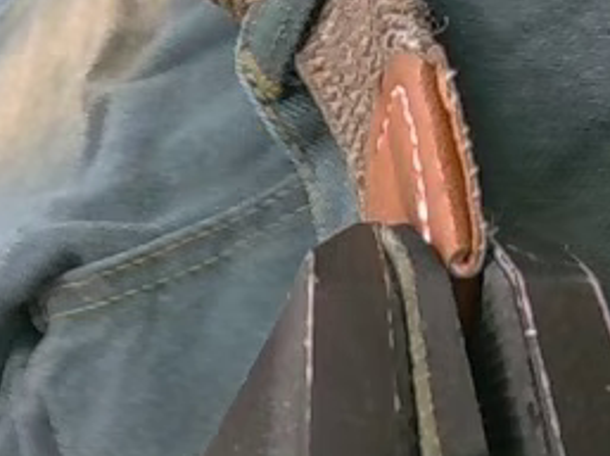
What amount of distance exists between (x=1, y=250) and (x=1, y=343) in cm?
2.7

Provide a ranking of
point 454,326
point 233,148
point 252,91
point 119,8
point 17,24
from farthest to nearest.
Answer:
1. point 17,24
2. point 119,8
3. point 233,148
4. point 252,91
5. point 454,326

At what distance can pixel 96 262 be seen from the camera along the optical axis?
0.779 ft

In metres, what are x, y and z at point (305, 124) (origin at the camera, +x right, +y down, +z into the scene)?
(0.000, -0.018, 0.165)

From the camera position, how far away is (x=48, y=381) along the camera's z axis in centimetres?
24.6

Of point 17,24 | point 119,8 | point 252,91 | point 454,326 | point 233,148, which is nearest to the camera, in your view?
point 454,326

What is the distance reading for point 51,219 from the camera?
0.254 metres

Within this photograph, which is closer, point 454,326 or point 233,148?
point 454,326

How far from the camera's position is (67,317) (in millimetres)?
242

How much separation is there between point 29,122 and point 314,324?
28.4 cm

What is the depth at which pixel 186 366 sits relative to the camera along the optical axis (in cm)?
21.2

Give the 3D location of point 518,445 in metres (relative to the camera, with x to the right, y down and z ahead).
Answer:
(0.015, 0.016, 0.066)

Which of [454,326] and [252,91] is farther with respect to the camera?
[252,91]

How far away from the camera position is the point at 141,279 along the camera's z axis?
228 mm

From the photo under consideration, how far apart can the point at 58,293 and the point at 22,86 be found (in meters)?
0.136

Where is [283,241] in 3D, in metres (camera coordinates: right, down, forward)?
(-0.005, 0.003, 0.202)

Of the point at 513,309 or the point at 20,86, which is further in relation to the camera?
the point at 20,86

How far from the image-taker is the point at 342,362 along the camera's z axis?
0.067 metres

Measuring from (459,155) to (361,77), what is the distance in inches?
1.31

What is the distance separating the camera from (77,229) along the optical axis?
240mm

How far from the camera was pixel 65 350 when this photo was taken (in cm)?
24.1

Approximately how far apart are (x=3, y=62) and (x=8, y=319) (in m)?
0.159
